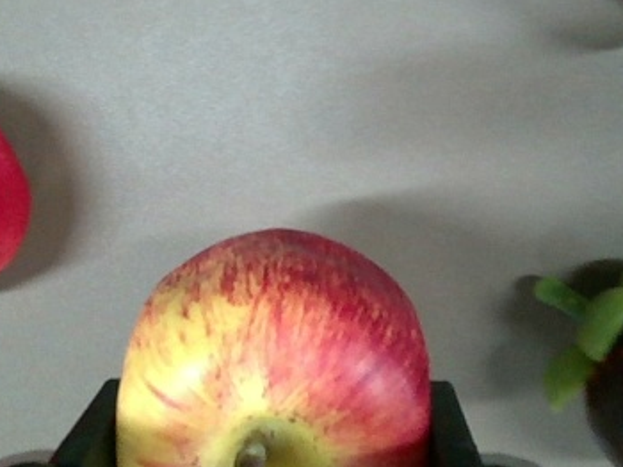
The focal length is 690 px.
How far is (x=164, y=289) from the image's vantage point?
144mm

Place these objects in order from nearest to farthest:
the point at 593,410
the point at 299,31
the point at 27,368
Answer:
the point at 593,410 < the point at 299,31 < the point at 27,368

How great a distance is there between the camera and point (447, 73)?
214 millimetres

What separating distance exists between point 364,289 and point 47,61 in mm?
155

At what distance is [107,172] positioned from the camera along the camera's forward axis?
9.42 inches

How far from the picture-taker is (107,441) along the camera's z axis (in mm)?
140

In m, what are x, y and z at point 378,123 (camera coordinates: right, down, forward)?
(0.022, -0.036, 0.221)

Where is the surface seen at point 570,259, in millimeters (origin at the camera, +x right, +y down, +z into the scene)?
(83, 8, 221)

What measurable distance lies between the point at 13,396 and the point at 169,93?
0.424 feet

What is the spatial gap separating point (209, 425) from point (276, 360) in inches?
0.67

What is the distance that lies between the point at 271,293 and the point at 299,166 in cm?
10.1

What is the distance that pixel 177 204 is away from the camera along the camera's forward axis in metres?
0.238

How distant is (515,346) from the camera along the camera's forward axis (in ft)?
0.753

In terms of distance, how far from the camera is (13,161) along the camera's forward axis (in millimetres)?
216

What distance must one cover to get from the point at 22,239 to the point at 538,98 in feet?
0.604

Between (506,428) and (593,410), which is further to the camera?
(506,428)

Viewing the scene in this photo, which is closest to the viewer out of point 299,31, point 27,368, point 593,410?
point 593,410

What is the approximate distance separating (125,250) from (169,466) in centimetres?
12.5

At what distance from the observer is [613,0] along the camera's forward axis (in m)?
0.203

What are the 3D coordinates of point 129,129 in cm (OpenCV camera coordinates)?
(-6.2, -3.6, 23.5)

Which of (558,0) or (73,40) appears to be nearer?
(558,0)

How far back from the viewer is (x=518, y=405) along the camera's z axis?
0.233 meters

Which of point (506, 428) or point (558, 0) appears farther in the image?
point (506, 428)
